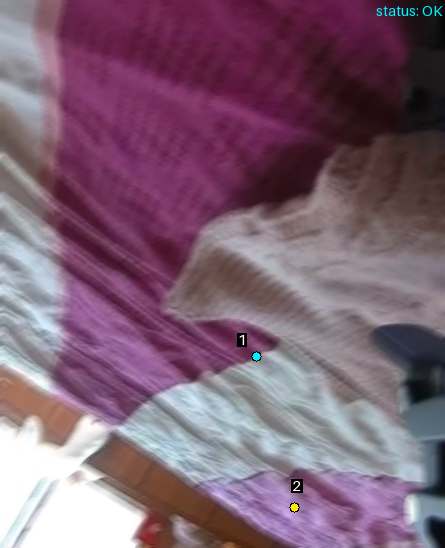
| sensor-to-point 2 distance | 42.6 in |
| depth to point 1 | 15.8 in |
